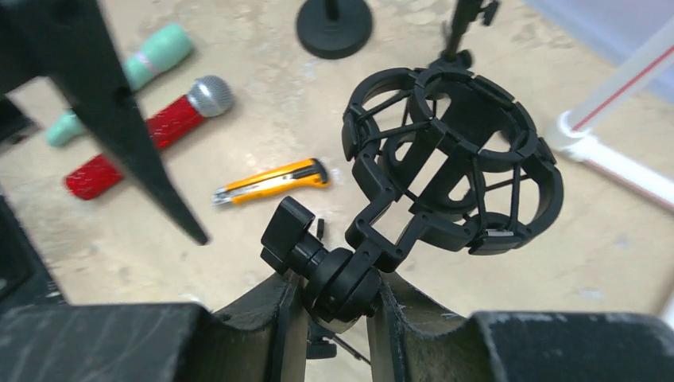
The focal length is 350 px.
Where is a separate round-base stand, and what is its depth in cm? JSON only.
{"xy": [333, 20], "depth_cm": 47.0}
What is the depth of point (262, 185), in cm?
41.9
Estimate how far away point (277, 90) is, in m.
0.469
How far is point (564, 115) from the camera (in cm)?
37.3
